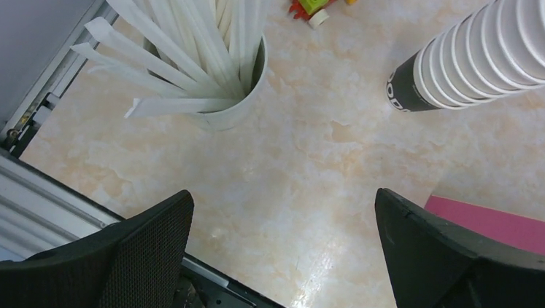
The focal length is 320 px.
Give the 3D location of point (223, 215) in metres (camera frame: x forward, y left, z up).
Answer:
(0.414, 0.063, -0.080)

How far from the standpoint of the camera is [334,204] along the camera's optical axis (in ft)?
1.417

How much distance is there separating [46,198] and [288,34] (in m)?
0.369

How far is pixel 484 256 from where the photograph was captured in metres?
0.069

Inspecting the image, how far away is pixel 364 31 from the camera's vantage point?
0.443 metres

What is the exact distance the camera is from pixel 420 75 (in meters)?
0.335

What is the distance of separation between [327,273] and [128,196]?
0.919 feet

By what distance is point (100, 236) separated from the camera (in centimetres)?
9.1

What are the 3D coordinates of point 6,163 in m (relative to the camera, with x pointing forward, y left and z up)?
(0.384, 0.317, -0.011)

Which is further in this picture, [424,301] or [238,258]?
[238,258]

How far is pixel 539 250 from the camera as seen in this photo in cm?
26.2

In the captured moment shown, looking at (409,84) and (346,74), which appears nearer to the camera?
(409,84)

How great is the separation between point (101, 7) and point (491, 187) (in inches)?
24.33

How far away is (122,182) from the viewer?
0.399 metres

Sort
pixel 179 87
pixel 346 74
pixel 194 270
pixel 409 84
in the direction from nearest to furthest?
pixel 179 87 < pixel 409 84 < pixel 194 270 < pixel 346 74

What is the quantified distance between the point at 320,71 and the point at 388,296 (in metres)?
0.332

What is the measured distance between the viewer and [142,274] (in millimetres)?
98

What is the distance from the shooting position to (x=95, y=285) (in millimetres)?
75

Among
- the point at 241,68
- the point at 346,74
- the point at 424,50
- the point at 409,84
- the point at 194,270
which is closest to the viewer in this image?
the point at 241,68

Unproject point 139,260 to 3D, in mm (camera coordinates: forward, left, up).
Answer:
(96, 40, -32)

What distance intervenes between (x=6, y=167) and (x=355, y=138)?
0.439m

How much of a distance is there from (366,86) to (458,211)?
0.203 metres

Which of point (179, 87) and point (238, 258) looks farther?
point (238, 258)
